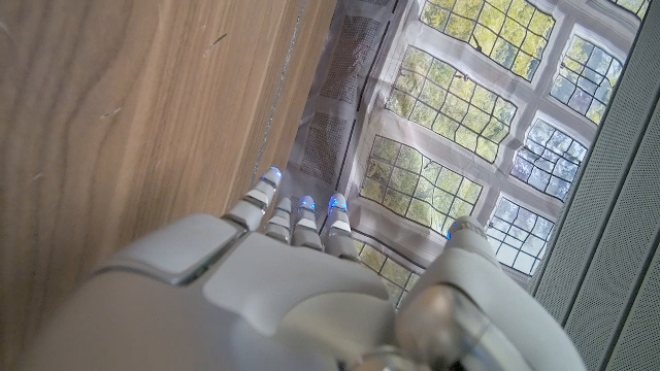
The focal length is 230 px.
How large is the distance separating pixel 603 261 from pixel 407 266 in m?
1.238

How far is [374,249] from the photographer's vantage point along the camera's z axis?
644mm

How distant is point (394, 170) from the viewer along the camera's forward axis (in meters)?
0.592

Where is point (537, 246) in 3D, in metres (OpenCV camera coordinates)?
(0.604, 0.146, 0.680)

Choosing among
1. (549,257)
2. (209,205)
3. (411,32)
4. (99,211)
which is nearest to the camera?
(99,211)

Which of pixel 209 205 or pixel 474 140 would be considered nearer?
pixel 209 205

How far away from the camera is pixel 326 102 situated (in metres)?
0.617

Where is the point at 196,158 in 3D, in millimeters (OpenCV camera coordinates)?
(-135, -32, 224)

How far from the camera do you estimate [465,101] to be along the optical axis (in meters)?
0.599

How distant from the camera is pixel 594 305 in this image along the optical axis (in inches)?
43.03

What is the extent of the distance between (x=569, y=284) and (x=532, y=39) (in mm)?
1239

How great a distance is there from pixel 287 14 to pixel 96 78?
28.1 centimetres

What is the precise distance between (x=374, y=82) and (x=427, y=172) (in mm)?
253

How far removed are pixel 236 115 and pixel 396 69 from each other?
17.90 inches

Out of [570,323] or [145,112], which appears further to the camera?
[570,323]

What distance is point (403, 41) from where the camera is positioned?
0.578 metres

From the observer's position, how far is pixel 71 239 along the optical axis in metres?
0.132

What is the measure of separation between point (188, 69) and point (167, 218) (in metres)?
0.122

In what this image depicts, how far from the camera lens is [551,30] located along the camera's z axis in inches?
23.83

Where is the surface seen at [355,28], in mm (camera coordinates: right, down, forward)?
(55, -399, 598)

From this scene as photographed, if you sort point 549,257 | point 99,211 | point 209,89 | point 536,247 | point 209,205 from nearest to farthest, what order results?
point 99,211 < point 209,89 < point 209,205 < point 536,247 < point 549,257

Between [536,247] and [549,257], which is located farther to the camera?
[549,257]

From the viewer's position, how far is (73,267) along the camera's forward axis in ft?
0.455
